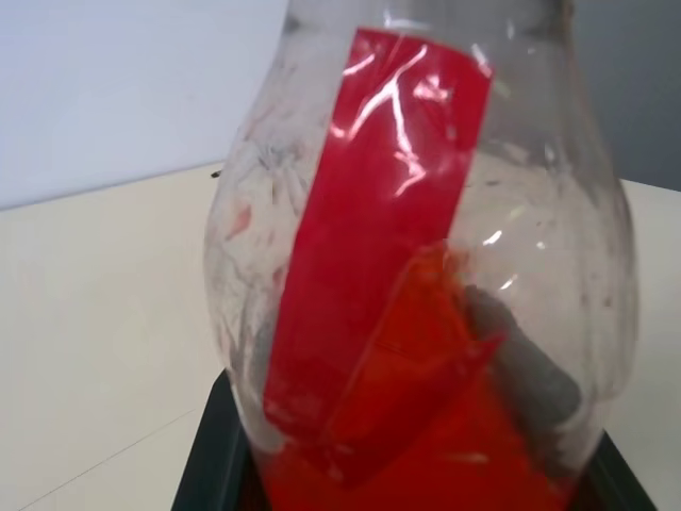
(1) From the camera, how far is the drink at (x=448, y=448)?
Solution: 2.1 inches
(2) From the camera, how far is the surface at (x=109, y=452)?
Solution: 8.3 inches
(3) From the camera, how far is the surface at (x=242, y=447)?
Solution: 2.2 inches
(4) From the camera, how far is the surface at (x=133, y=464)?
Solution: 8.1 inches
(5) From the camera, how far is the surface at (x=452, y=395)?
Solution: 2.2 inches
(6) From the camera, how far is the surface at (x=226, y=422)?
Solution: 2.5 inches
